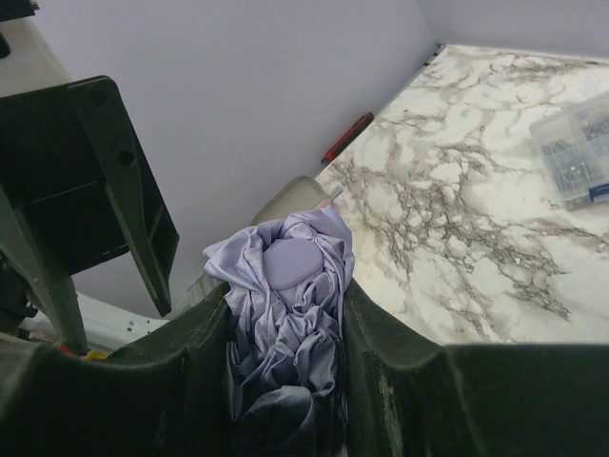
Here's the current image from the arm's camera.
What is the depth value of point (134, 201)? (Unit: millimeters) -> It's roughly 186 millimeters from the lens.
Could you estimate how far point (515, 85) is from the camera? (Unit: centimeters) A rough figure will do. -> Its depth is about 62 centimeters.
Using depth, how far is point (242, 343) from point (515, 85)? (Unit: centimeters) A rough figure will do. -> Around 69 centimeters, point to point.
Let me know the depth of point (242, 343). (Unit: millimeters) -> Roughly 110 millimeters.
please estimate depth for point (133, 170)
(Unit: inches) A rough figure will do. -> 8 inches from the camera.
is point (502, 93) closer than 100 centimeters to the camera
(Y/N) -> Y
